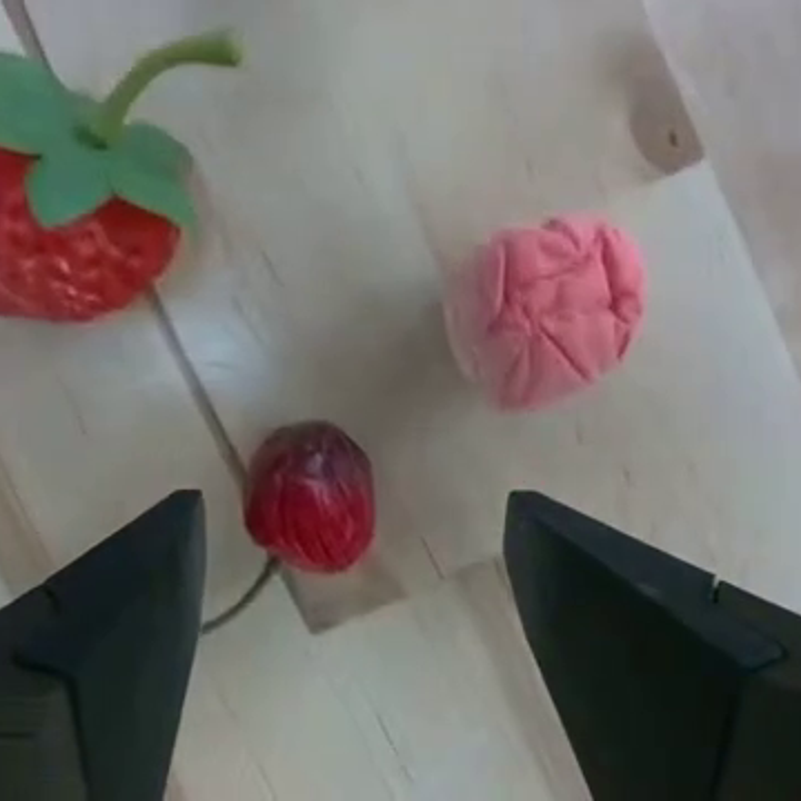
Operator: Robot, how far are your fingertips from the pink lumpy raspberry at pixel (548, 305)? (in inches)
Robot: 1.6 inches
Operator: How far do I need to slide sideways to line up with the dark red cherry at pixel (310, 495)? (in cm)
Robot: Left: 1.0 centimeters
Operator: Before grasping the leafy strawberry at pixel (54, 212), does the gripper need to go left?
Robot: Yes
